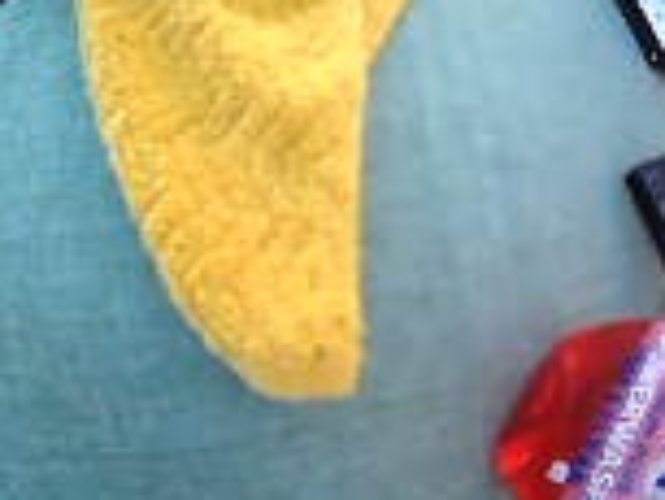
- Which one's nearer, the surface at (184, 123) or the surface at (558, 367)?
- the surface at (184, 123)
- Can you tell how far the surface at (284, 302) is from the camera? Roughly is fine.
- ~0.09 m
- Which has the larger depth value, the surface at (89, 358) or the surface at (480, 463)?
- the surface at (480, 463)
